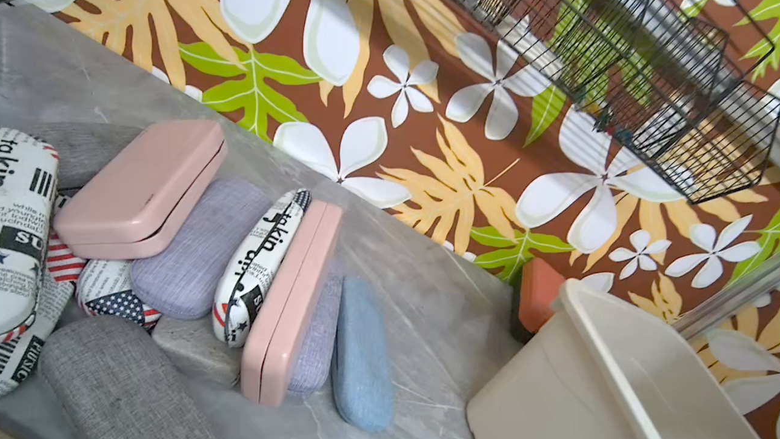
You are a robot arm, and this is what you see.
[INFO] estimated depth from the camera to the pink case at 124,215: 27 cm
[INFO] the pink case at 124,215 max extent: 16 cm
